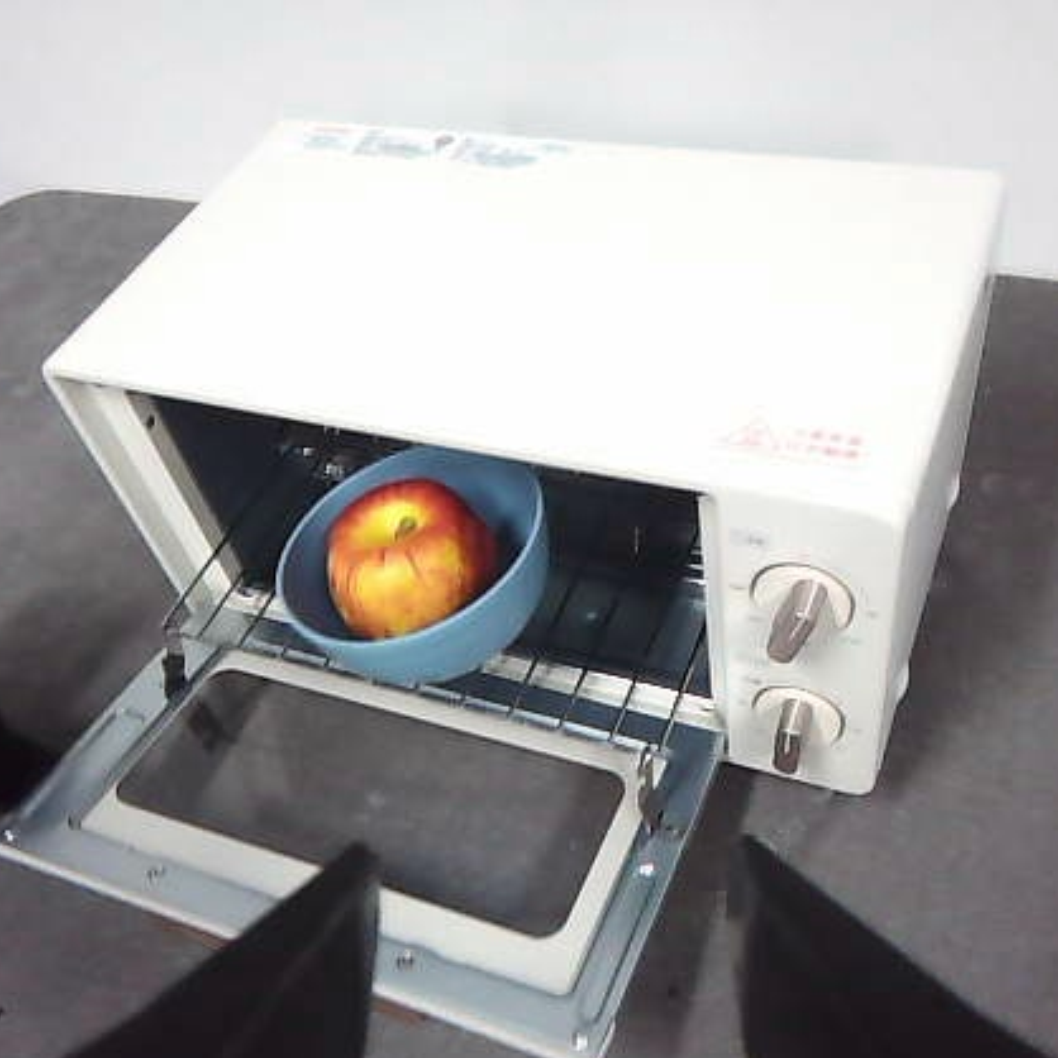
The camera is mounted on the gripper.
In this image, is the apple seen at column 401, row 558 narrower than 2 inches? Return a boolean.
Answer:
false
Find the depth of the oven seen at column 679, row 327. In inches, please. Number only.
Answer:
17.2
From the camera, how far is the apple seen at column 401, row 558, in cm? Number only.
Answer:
46.0
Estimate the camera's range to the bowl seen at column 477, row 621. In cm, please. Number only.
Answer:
44.2
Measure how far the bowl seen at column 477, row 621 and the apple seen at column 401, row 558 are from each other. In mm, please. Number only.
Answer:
45
